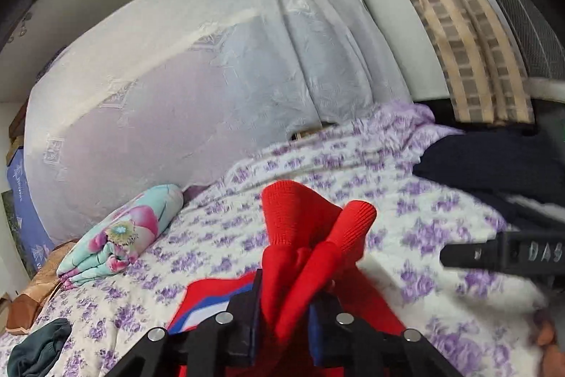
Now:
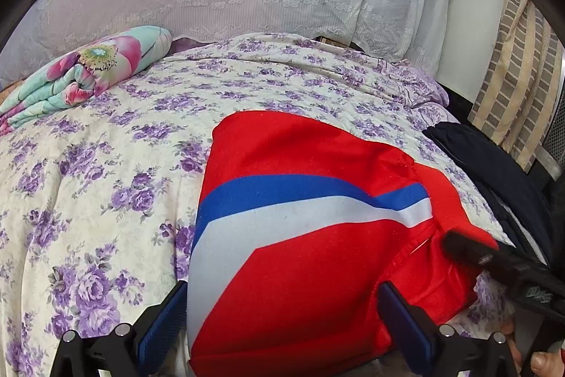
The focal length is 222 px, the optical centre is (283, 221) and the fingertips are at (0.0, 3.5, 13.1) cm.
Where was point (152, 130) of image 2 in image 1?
[168, 292]
